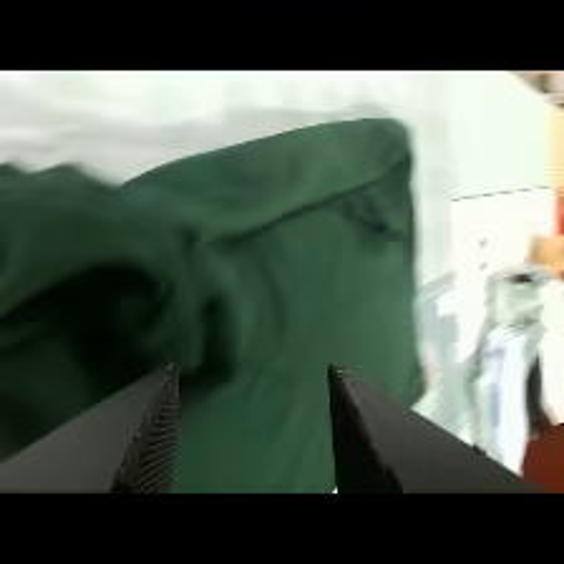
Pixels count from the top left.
Prompt: Q: distance between point (74,112) and point (129,172) (cm)? Number only.
Response: 4.2

Prompt: camera to point (28,132) distance pls
Measure in cm. Number only.
Response: 28.5

Prompt: distance camera point (66,142)
Measure in cm. Number only.
Response: 29.8

Prompt: Find the real distance, not the image one, between point (28,117) and point (28,132). Measure in cm. Number only.
Response: 0.7

Prompt: What's the distance from my viewpoint to point (129,172) (cm)? Number only.
Response: 33.0

Prompt: What distance separates point (74,112) from the camera (cm)? Number only.
Response: 30.7

